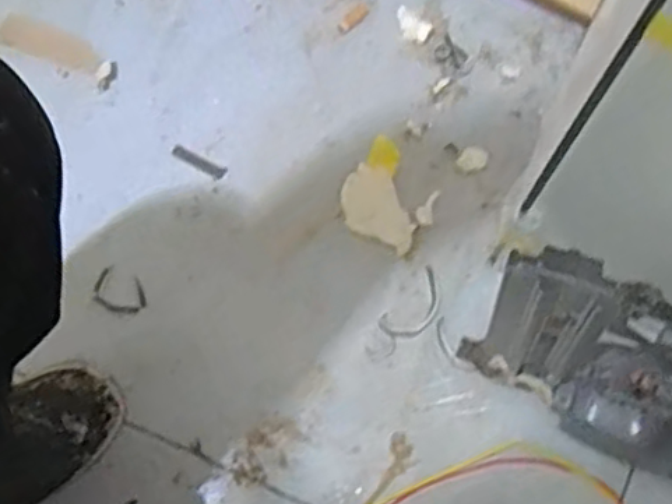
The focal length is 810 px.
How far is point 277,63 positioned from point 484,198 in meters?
0.245

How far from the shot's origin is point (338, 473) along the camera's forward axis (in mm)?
699

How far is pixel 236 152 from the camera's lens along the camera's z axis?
2.575 feet

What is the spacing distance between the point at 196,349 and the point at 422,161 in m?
0.280

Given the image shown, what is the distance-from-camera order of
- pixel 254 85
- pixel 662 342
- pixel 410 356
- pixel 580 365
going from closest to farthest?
pixel 662 342 < pixel 580 365 < pixel 410 356 < pixel 254 85

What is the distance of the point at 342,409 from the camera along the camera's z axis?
28.33 inches

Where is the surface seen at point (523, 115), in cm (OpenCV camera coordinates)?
(18.1, -13.2, 79.6)

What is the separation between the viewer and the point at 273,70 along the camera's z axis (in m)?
0.812

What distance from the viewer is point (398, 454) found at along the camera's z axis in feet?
2.310

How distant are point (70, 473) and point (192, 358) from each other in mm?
146

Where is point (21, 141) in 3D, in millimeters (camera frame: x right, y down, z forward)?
(-153, -53, 394)

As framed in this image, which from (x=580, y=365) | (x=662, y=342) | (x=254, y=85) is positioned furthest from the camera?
(x=254, y=85)

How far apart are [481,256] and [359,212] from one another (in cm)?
12.1

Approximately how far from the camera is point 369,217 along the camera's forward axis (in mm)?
765

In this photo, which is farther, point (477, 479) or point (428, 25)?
point (428, 25)

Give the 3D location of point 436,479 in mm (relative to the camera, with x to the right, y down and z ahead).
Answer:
(88, 199, 694)

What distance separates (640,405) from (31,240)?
18.36 inches

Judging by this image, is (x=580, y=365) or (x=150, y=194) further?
(x=150, y=194)

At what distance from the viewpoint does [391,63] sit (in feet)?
2.668

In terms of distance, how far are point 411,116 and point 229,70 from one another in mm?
186

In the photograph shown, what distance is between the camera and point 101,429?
68.0cm

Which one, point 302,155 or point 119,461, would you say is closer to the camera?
point 119,461

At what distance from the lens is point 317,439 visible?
71.1cm
